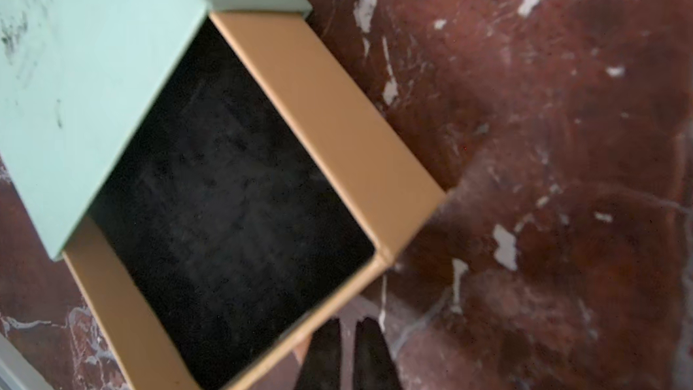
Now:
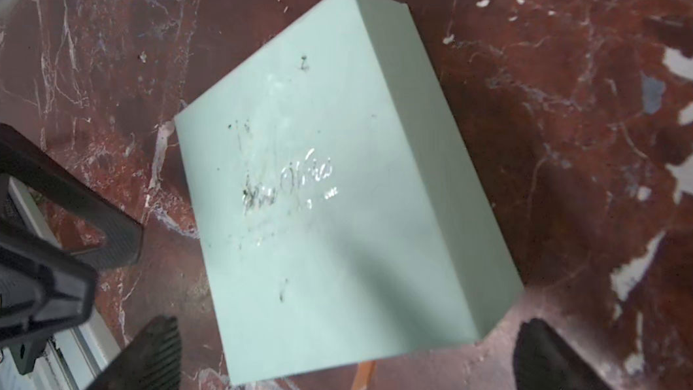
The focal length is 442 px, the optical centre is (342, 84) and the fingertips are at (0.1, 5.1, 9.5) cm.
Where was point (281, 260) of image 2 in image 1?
[48, 82]
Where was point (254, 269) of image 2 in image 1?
[32, 115]
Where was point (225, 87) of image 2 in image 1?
out of view
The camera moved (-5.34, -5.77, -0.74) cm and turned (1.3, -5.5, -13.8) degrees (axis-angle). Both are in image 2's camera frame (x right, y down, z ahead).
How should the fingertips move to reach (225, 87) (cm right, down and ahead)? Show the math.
In image 1: out of view, so can't triangulate
Estimated depth ≈ 15.3 cm
Right of the camera = (x - centre x) * depth / focal length = (225 - 342) * 15.3 / 442 = -4.1 cm
Down from the camera = (y - centre y) * depth / focal length = (87 - 84) * 15.3 / 442 = 0.1 cm
Offset = (right, down, depth) - fingertips = (-4.1, 0.1, 15.3) - (0.1, 5.1, 9.5) = (-4.2, -5.0, 5.8) cm
Would the fingertips close on that exact spot? no
